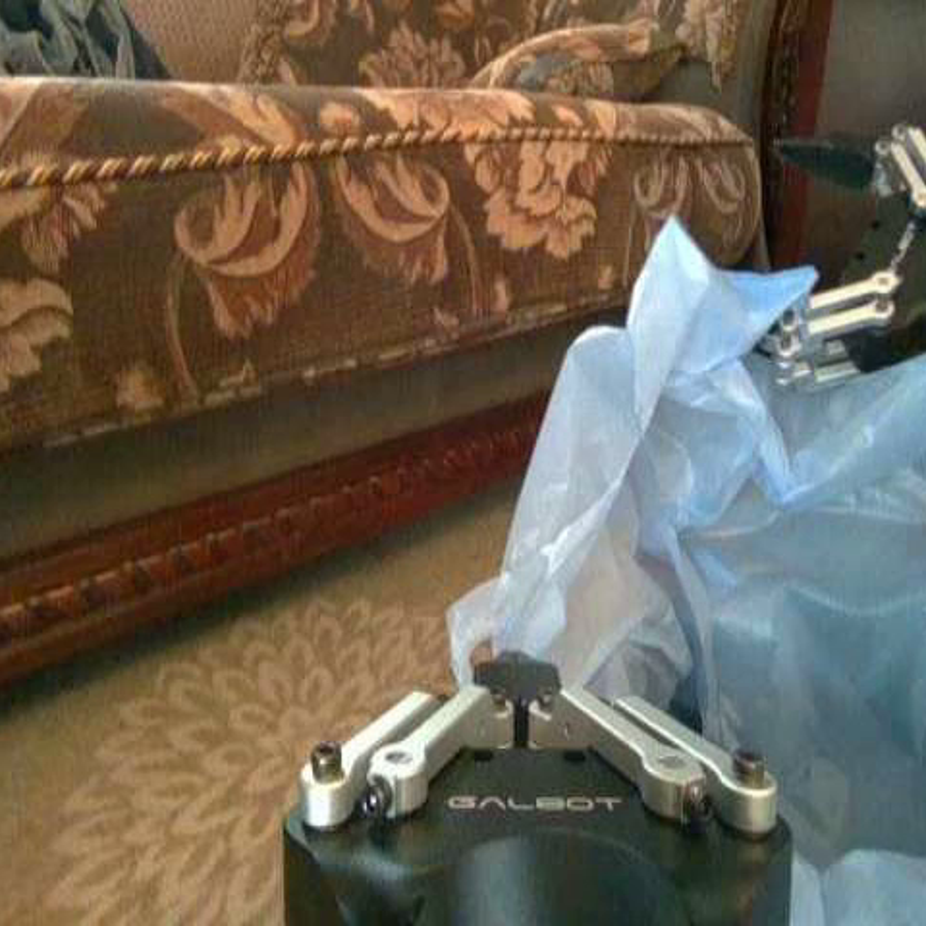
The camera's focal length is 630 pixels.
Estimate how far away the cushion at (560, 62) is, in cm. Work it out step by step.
Actual size ~ 34.1 cm
Edge pixels: (490, 62), (676, 62)
Size in the image = 676 - 490 = 186 px
Distance = focal length * actual size / size in the image = 630 * 34.1 / 186 = 115.5 cm
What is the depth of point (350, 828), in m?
0.127
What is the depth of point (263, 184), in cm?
58.1
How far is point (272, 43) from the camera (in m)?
1.153
